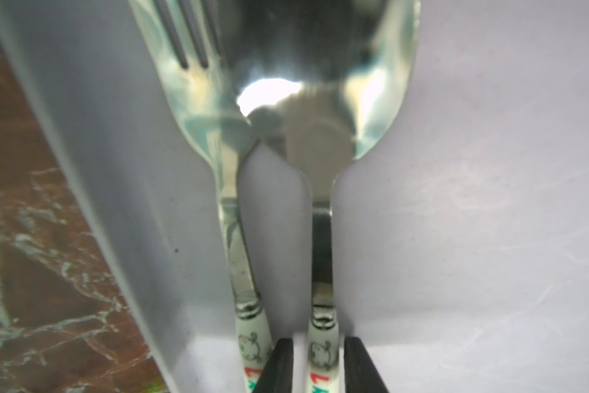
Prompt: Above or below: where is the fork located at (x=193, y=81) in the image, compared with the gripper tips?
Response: above

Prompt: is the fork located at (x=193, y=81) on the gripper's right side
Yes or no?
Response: no

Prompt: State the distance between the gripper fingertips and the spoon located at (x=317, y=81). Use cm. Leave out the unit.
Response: 8.6

